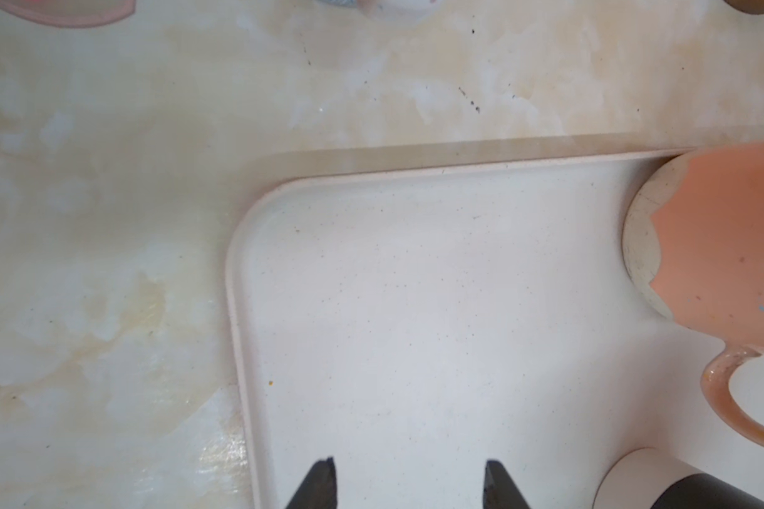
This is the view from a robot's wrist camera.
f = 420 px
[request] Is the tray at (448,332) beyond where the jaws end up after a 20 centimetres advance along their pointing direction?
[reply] no
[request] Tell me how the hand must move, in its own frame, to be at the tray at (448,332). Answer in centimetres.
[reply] right by 1.8 centimetres; down by 3.9 centimetres; forward by 9.8 centimetres
